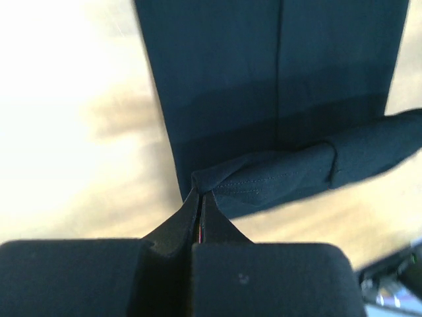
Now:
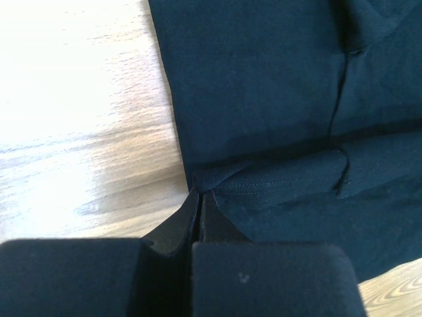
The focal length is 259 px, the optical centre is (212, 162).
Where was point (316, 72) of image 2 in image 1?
out of view
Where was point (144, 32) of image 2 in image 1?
out of view
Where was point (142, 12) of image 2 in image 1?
out of view
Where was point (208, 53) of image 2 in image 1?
out of view
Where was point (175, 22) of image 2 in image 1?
out of view
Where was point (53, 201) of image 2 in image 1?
out of view
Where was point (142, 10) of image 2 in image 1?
out of view
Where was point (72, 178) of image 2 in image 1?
out of view
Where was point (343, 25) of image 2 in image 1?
out of view
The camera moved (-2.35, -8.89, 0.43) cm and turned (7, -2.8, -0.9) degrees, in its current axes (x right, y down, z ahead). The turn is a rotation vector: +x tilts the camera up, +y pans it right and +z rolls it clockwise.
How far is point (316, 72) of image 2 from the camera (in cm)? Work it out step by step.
Same point in image 1: out of view, so can't triangulate
Depth by eye ≈ 17.5 cm
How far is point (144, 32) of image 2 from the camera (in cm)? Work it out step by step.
Same point in image 1: out of view, so can't triangulate
Depth by eye ≈ 14.2 cm
